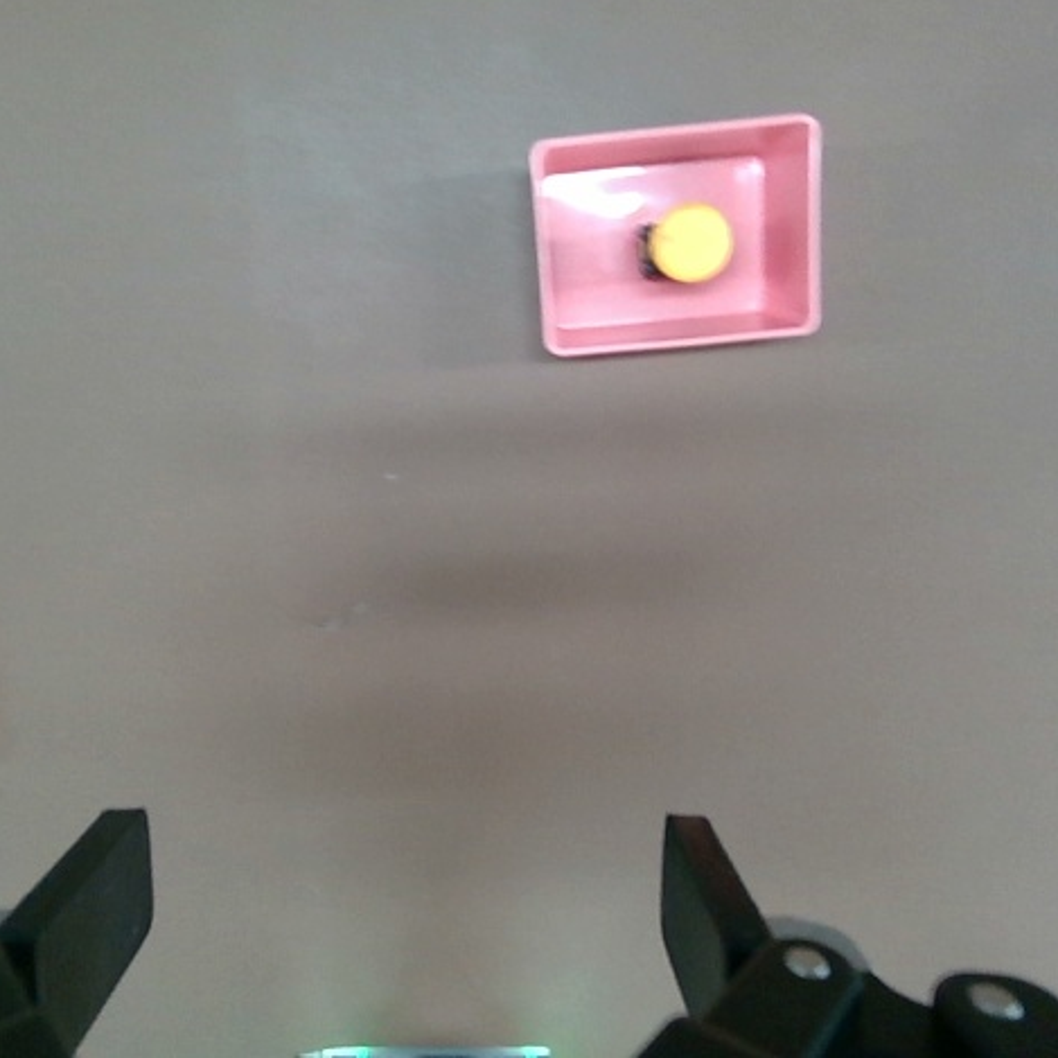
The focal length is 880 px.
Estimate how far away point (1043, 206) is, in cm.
50.9
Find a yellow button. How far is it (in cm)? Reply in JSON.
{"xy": [689, 244], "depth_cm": 44.2}
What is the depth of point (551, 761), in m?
0.610
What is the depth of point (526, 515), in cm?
56.5
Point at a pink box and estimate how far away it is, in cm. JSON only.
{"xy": [605, 183], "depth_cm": 51.0}
